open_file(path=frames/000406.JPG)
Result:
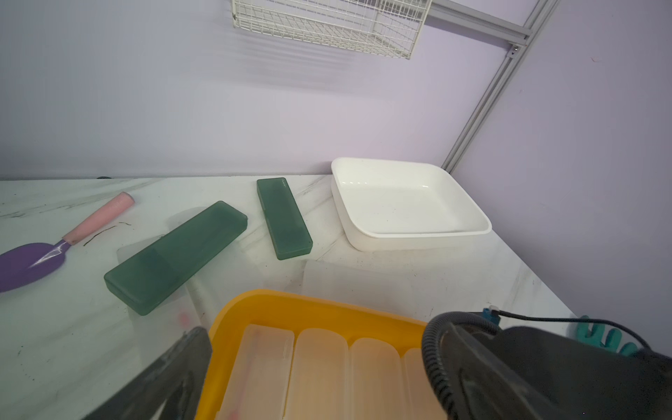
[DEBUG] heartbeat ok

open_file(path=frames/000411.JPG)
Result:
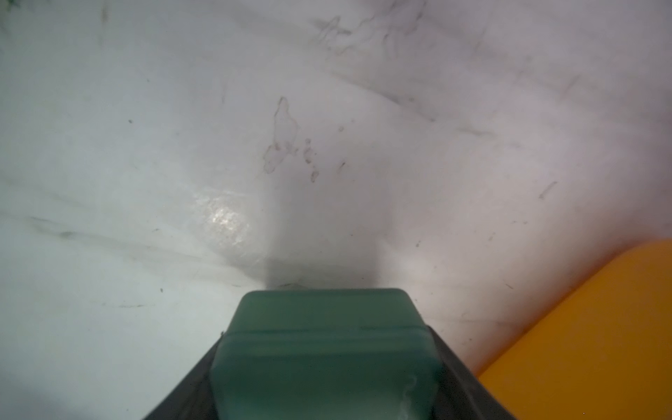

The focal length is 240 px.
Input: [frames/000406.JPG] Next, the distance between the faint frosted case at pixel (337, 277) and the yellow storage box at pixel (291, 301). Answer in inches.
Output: 4.5 in
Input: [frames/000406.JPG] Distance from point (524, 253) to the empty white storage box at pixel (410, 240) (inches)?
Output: 16.7 in
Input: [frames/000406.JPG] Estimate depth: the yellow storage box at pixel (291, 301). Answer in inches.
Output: 12.4 in
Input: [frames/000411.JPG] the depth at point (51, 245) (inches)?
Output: 4.0 in
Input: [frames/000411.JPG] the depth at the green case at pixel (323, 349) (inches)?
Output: 2.6 in
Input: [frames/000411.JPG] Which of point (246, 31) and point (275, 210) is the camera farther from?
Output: point (275, 210)
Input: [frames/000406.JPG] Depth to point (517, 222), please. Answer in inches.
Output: 26.0 in
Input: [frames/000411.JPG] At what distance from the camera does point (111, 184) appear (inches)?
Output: 3.8 in
